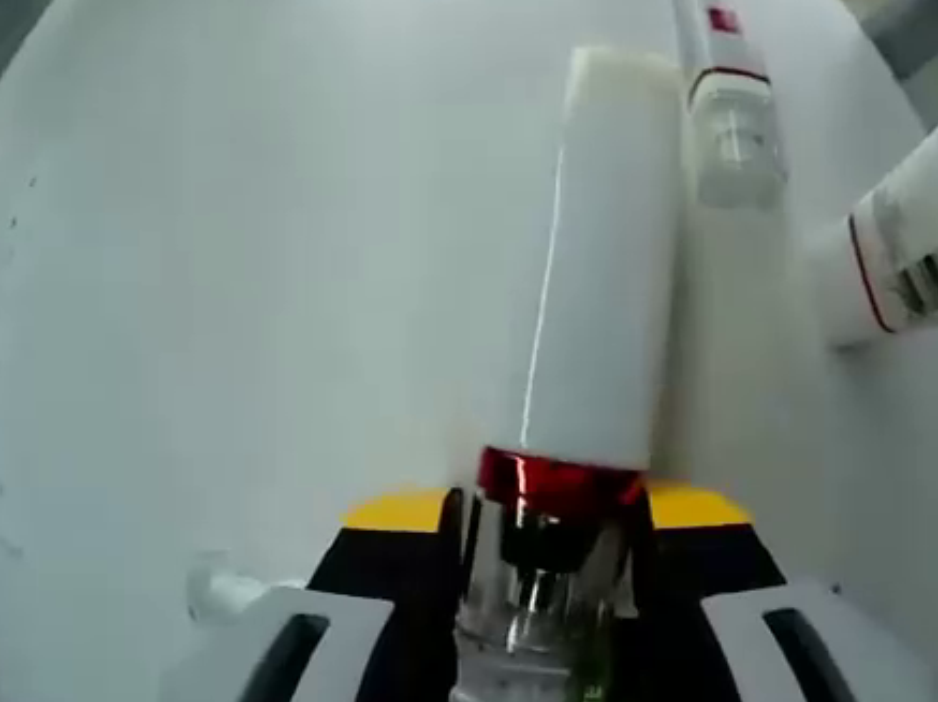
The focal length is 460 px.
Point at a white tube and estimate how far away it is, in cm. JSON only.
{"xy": [597, 361], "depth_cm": 10.1}
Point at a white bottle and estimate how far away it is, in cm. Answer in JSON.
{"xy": [730, 108], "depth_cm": 13.4}
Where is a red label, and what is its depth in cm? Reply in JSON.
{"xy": [722, 18], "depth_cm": 14.0}
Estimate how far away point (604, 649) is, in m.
0.103
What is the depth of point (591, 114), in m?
0.122
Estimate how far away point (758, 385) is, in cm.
13.0
